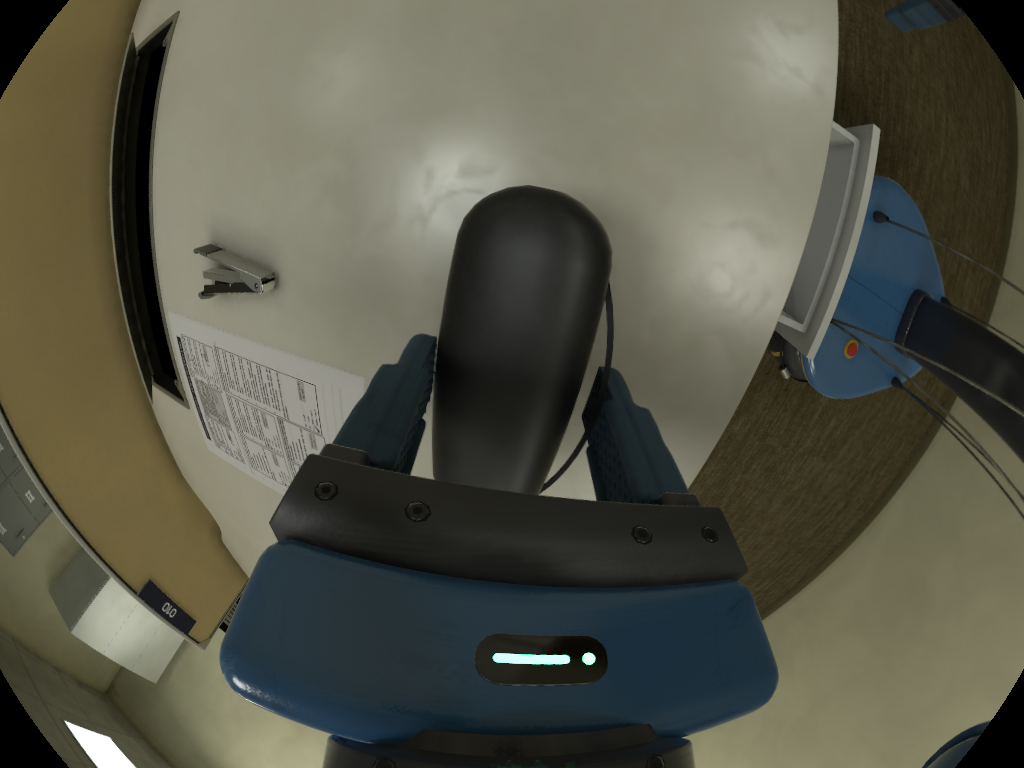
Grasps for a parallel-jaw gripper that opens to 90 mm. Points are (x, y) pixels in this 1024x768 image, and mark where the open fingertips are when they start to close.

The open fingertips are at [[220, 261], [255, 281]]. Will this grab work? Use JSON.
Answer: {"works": false, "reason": "too_narrow"}

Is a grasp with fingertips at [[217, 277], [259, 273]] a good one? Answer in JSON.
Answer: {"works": false, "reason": "too_narrow"}

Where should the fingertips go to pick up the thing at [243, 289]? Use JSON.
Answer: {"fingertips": [[236, 304], [238, 244]]}

